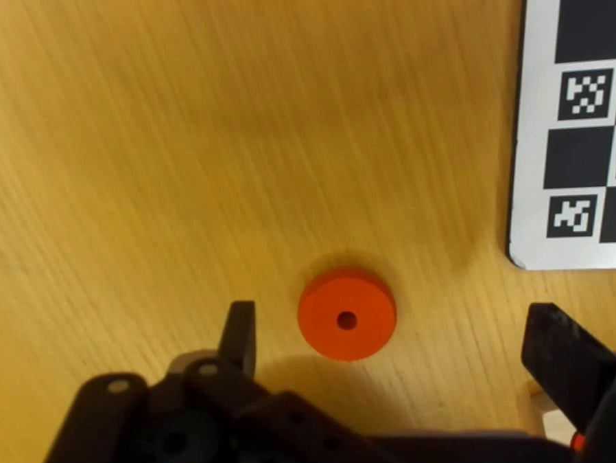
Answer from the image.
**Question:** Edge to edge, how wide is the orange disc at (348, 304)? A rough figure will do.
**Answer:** 4 cm.

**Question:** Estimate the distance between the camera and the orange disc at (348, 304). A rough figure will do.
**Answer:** 19 cm.

